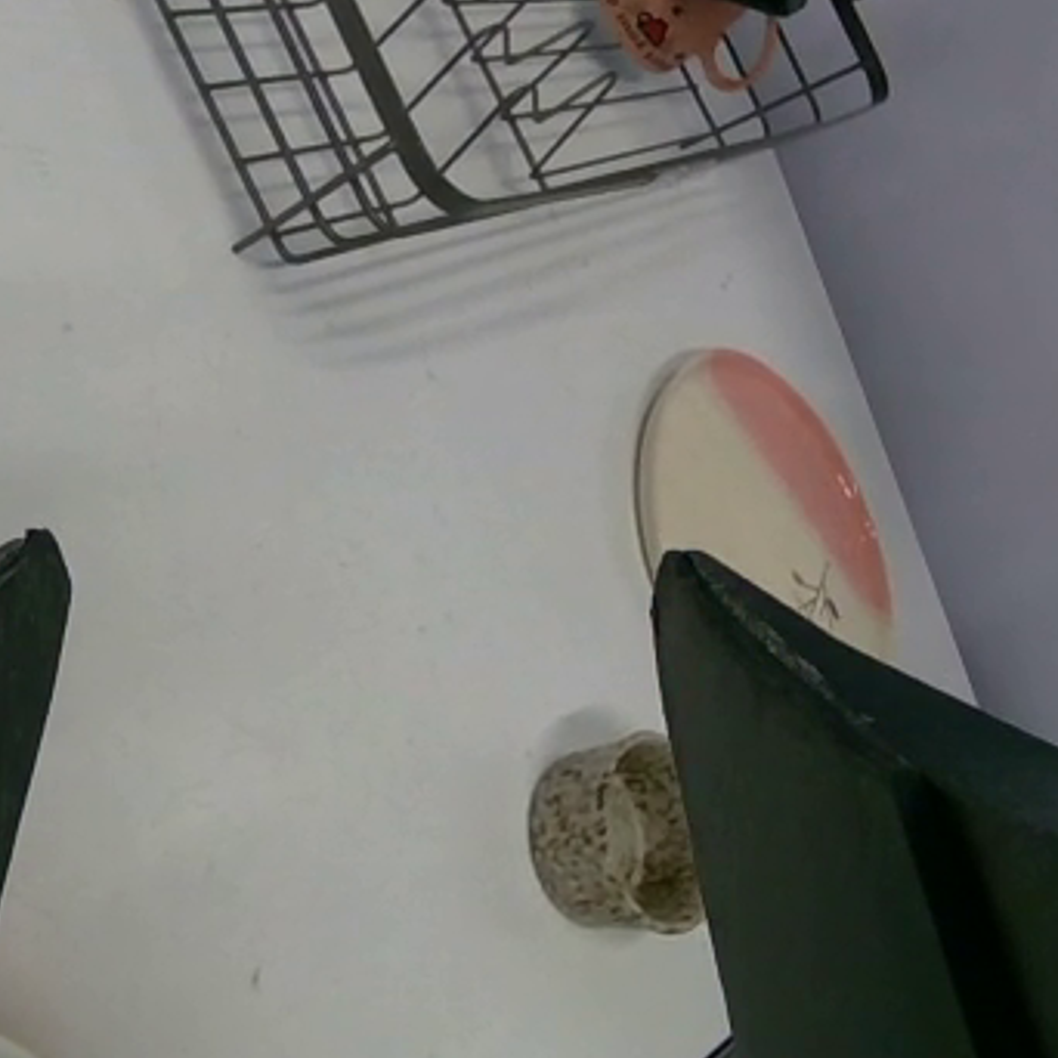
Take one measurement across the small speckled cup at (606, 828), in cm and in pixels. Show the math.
True size ≈ 6.3 cm
Edge pixels: (591, 749), (626, 925)
Apparent size = √((626 − 591)² + (925 − 749)²) = 179 px
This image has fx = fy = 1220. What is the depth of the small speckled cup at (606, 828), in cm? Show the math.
Depth = focal length × true size ÷ apparent size = 1220 × 6.3 ÷ 179 = 42.9 cm
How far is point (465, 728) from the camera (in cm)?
45.2
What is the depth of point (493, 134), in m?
0.586
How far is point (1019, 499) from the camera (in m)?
0.756
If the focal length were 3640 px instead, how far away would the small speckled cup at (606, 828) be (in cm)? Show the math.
Depth = focal length × true size ÷ apparent size = 3640 × 6.3 ÷ 179 = 128.1 cm
